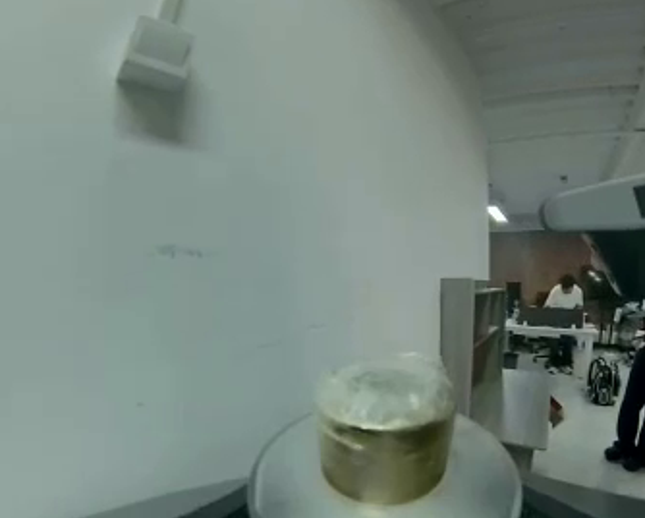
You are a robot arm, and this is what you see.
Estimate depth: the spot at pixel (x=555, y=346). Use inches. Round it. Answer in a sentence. The z-distance from the camera to the spot at pixel (x=555, y=346) is 127 in.
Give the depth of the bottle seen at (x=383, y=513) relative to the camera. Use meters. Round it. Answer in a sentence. The bottle seen at (x=383, y=513) lies at roughly 0.06 m from the camera.
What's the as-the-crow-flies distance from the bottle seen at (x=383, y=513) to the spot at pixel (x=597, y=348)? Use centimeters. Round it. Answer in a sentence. As the crow flies, the bottle seen at (x=383, y=513) to the spot at pixel (x=597, y=348) is 599 cm.
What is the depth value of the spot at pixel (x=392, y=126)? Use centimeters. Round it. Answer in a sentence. In this image, the depth of the spot at pixel (x=392, y=126) is roughly 89 cm.
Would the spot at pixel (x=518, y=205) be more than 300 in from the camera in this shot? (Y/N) N
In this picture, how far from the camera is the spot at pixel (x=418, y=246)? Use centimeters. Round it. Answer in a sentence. The spot at pixel (x=418, y=246) lies at roughly 97 cm from the camera.
